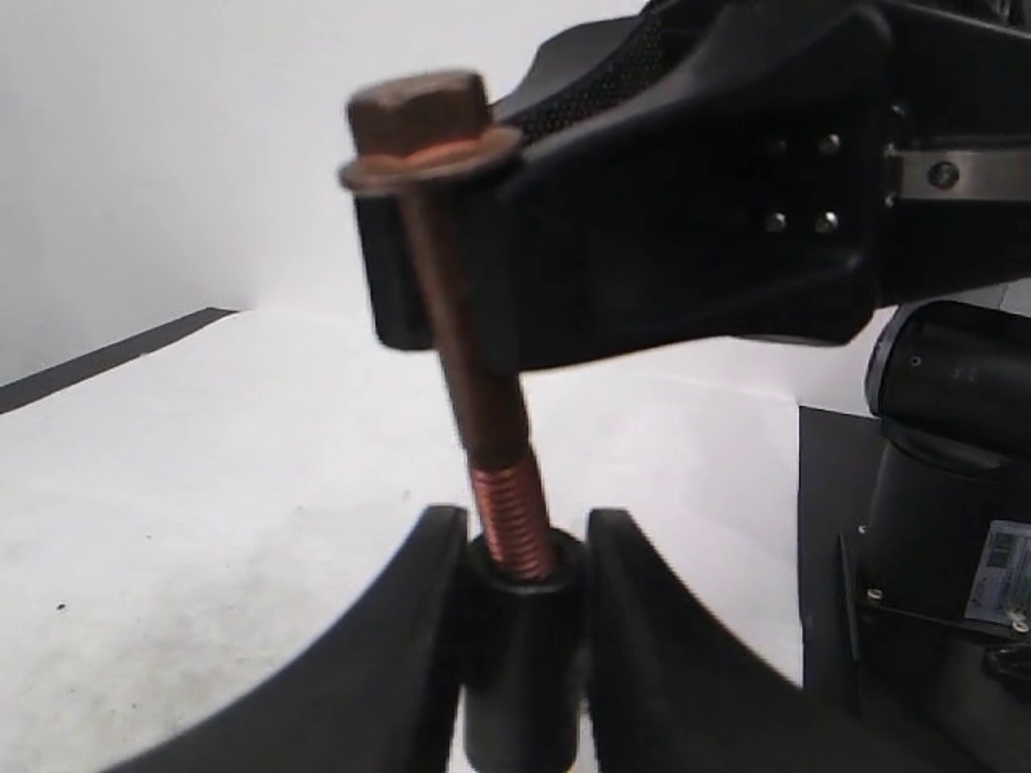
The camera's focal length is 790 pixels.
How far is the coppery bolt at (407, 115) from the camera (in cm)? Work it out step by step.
Physical span ≈ 1.5 cm
Opposite edges: (351, 129), (485, 98)
Span in the image = √((485 − 351)² + (129 − 98)²) = 138 px
Distance = focal length × physical span / span in the image = 790 × 1.5 / 138 = 8.6 cm
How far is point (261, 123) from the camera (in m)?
0.805
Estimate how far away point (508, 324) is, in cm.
9.2
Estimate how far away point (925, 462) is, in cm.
38.5
